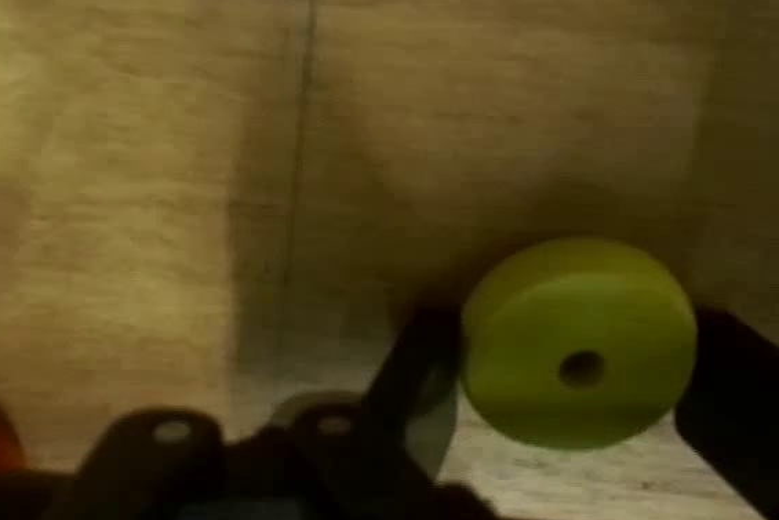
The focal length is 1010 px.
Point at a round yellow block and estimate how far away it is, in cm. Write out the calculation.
Location: (577, 311)
Edges: (465, 344), (695, 344)
Span in the image = 695 - 465 = 230 px
Physical span: about 3.5 cm
Depth = focal length * physical span / span in the image = 1010 * 3.5 / 230 = 15.4 cm
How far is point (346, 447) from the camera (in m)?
0.119
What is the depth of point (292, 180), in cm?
15.0
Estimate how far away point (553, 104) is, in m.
0.144
